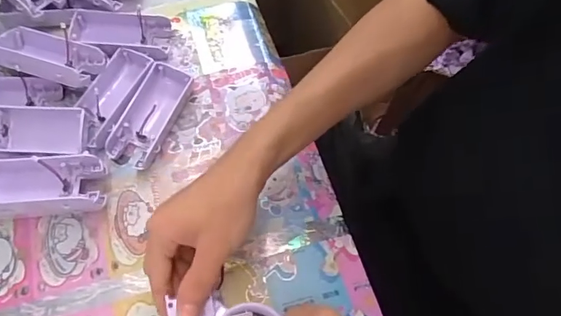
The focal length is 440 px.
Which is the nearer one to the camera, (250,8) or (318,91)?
(318,91)

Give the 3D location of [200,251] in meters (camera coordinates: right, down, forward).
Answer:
(-0.059, 0.068, 0.325)

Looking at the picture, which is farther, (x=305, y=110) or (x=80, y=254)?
(x=80, y=254)

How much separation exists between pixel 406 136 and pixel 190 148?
272 mm

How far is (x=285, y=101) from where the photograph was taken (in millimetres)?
342

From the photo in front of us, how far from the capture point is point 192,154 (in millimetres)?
438

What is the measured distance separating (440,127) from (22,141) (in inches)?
18.11

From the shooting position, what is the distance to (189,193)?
1.085 feet

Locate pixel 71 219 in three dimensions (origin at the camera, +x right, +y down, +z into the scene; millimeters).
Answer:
(-197, 58, 405)

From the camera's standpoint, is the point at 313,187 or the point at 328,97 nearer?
the point at 328,97

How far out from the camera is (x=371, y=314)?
402 millimetres

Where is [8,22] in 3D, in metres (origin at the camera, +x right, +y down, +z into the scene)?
(-0.309, -0.154, 0.467)

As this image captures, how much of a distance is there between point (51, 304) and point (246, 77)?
285 mm

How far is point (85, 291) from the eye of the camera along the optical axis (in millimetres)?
382

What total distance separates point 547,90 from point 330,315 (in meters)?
0.34

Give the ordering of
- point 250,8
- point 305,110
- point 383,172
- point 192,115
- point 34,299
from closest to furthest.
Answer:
point 305,110, point 34,299, point 192,115, point 250,8, point 383,172

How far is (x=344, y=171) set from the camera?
57.8cm

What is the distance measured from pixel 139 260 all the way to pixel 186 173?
0.299ft

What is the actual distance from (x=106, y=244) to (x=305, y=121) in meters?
0.22

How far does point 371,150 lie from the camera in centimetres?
56.6

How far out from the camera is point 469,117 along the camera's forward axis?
1.768ft

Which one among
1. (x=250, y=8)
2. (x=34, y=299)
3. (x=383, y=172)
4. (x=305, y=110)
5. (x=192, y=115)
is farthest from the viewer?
(x=383, y=172)

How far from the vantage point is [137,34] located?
1.603ft
